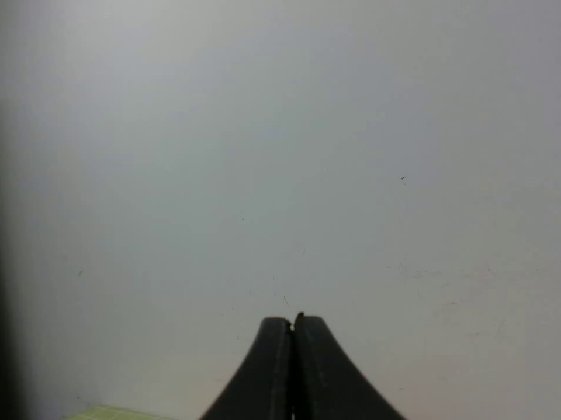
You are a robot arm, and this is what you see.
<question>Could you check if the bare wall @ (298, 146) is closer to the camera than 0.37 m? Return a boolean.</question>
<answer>False</answer>
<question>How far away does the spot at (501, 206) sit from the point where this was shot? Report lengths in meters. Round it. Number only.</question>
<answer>0.61</answer>
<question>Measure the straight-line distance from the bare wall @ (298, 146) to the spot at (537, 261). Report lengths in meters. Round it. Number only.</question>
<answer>0.33</answer>
